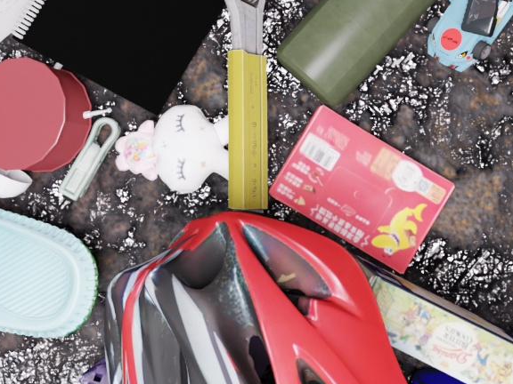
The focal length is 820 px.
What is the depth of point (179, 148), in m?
0.671
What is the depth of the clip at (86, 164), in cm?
69.7
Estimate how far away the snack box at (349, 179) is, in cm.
69.6
